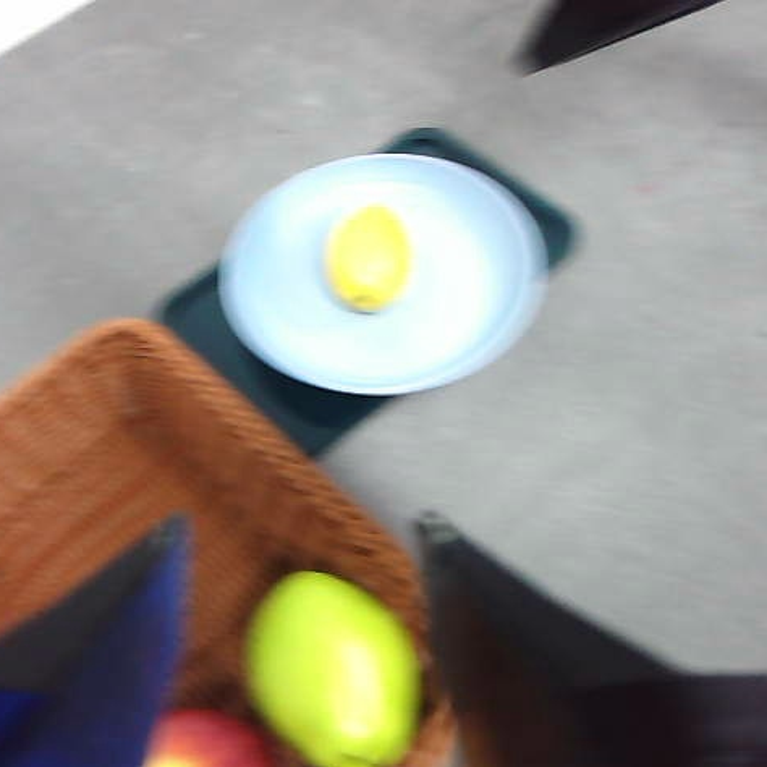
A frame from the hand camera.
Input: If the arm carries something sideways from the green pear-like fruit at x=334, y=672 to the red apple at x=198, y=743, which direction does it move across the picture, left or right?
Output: left
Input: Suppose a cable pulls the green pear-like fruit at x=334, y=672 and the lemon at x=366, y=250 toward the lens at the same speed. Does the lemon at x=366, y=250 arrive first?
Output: no
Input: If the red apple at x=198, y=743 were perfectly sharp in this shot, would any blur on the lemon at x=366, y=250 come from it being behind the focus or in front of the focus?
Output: behind the focus
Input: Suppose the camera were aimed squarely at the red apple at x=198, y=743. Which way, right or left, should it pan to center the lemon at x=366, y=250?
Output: right
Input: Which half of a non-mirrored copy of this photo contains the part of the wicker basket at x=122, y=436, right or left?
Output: left
